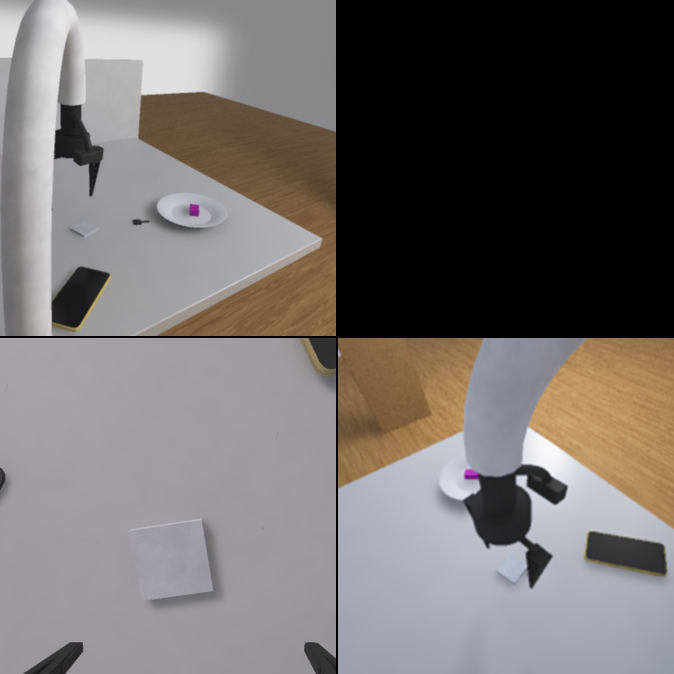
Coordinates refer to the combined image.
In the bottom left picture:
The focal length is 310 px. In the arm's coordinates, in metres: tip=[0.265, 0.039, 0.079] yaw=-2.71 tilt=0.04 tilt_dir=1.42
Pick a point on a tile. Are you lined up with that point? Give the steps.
Tile: at (171, 559)
Spot straight below the gripper: (203, 589)
Offset right in the picture ≈ -0.019 m
Offset up in the picture ≈ 0.022 m
Picture right, in the arm's axes = (cos(yaw), sin(yaw)) = (cos(-2.71), sin(-2.71)) = (-0.908, -0.418)
Picture up, in the arm's axes = (-sin(yaw), cos(yaw)) = (0.418, -0.908)
Move = offset right * picture right + offset up * picture up = -0.019 * (-0.908, -0.418) + 0.022 * (0.418, -0.908) = (0.026, -0.012) m
New position = tip + move = (0.265, 0.039) + (0.026, -0.012) = (0.291, 0.027) m
Length of the move = sqrt(0.026^2 + (-0.012)^2) = 0.029 m
Lined up (within 0.02 m)? 0.029 >= 0.02, so no
